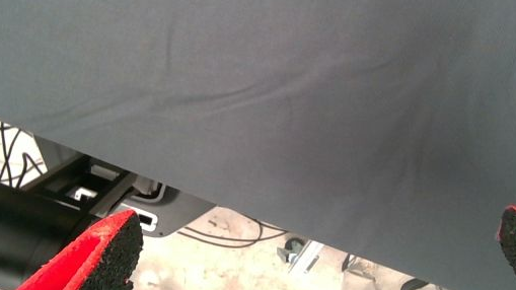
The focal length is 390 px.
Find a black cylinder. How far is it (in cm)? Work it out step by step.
Pixel: (14, 230)
Edges: (3, 289), (31, 195)
Apparent span = √((31 − 3)² + (289 − 195)²) = 98 px
Real span ≈ 11.7 cm
Distance = focal length × real span / apparent span = 390 × 11.7 / 98 = 46.6 cm
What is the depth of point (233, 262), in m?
1.506
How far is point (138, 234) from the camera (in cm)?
9.5
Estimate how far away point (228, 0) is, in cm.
20.9
